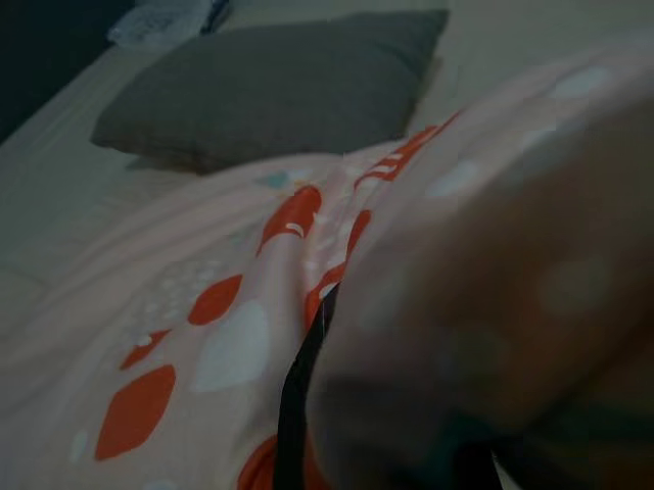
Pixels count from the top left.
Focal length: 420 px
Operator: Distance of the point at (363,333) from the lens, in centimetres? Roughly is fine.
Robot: 6 cm or so.
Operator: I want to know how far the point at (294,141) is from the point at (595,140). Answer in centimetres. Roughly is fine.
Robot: Somewhere around 37 cm.
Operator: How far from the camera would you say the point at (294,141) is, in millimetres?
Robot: It's 403 mm away.
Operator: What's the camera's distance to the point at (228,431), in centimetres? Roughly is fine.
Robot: About 8 cm.
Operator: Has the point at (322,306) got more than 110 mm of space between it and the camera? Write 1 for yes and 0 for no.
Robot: 0
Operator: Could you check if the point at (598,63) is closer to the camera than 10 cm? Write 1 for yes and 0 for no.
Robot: 1
